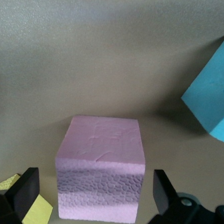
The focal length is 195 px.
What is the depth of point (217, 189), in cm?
21.4
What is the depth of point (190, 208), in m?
0.099
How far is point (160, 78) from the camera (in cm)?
16.5
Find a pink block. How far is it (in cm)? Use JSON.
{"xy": [99, 171], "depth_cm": 12.9}
